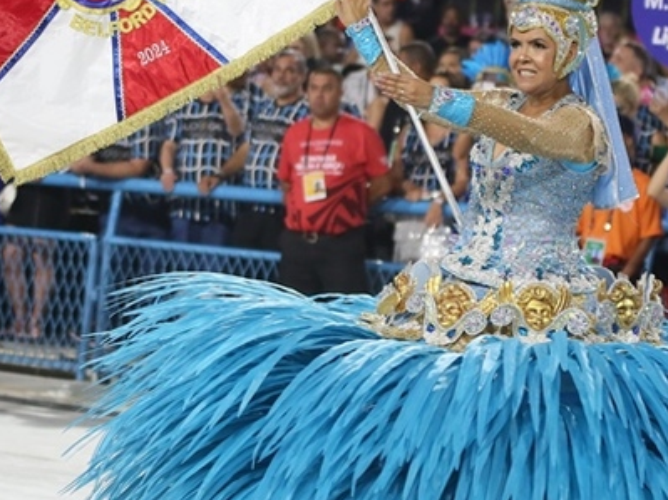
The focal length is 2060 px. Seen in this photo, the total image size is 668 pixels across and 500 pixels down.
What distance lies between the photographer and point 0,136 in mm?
6453

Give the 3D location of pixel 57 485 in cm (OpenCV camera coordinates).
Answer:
(-105, 89, 783)

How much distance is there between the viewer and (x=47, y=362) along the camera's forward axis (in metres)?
11.5

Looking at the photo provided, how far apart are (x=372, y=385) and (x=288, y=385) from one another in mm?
290

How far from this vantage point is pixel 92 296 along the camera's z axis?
37.2 feet

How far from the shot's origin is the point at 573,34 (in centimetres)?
581

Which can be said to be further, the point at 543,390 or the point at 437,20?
the point at 437,20

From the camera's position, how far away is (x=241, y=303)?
5.78 meters

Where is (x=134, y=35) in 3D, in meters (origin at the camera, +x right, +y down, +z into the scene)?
(-0.63, -0.68, 6.47)

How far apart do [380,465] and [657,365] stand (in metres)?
0.77

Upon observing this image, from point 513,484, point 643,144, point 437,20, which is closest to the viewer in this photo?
point 513,484

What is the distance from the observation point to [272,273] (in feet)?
35.8

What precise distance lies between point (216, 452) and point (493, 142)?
3.83 feet

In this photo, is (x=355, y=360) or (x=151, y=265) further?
(x=151, y=265)

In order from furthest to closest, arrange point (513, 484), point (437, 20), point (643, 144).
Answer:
point (437, 20) → point (643, 144) → point (513, 484)

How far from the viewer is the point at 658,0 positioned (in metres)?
10.5

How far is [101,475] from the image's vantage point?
229 inches

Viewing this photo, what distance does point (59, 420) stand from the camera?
393 inches

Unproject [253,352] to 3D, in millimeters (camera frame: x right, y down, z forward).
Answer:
(-217, 275, 5579)

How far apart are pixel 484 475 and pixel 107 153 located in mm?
6751

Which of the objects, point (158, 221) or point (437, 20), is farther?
point (437, 20)

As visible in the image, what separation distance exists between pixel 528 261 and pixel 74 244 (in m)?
6.11

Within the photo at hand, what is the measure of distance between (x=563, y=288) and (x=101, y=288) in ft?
19.7
